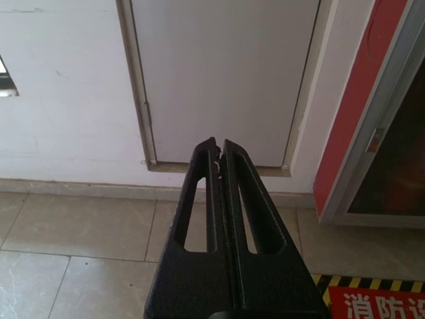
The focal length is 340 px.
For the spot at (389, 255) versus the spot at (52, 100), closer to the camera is the spot at (52, 100).
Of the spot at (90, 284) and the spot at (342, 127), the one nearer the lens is the spot at (342, 127).
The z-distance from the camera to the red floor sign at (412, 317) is 117.2 cm.
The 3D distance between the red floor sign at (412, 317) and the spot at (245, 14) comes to 111.1 cm.
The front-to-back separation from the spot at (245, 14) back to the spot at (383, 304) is 26.7 cm.
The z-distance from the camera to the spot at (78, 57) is 101.4 cm.
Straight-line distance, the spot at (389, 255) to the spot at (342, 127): 59.8 cm.
